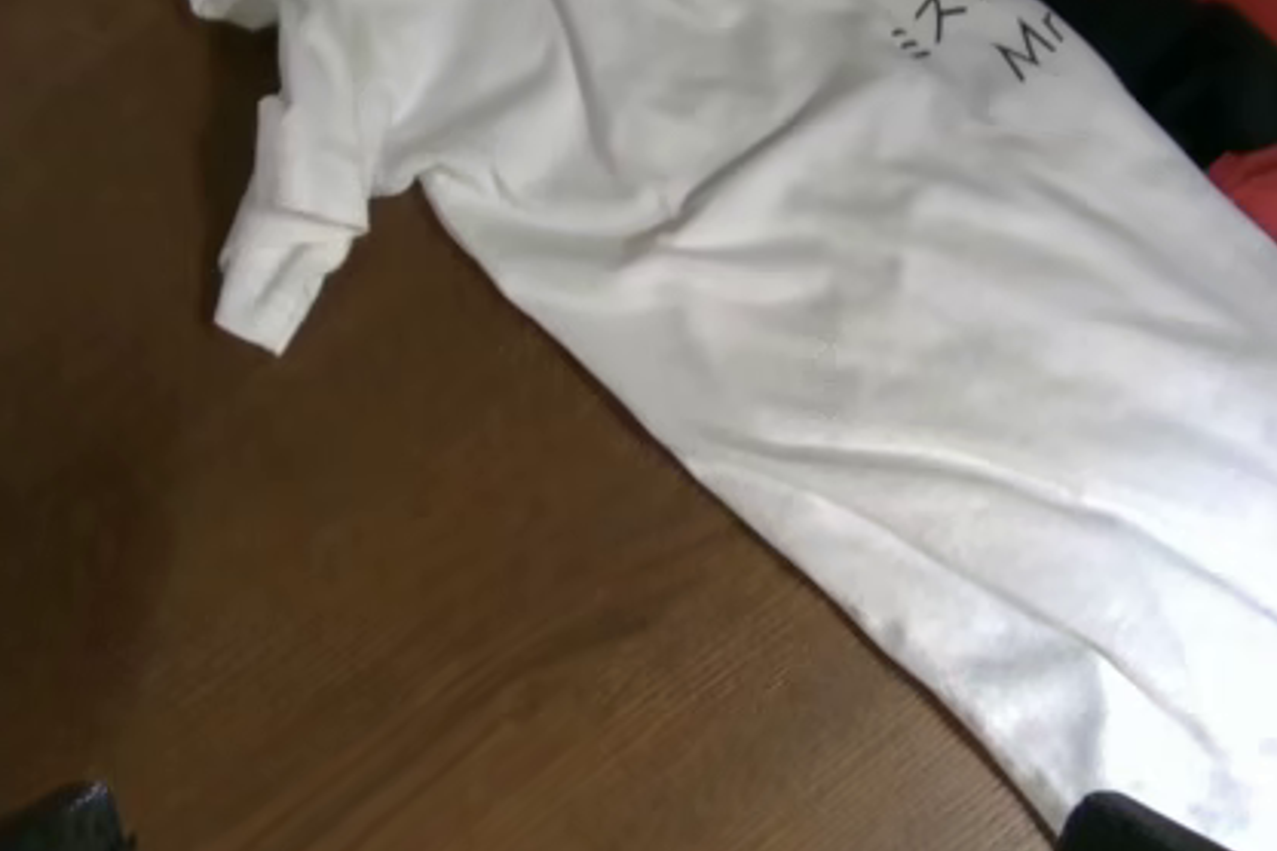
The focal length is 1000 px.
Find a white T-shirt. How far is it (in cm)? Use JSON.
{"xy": [791, 163], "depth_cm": 30.8}
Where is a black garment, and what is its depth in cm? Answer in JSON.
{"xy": [1214, 81], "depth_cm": 31.4}
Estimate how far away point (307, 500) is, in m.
0.32
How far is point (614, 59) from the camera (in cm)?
32.1
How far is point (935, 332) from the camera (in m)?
0.30
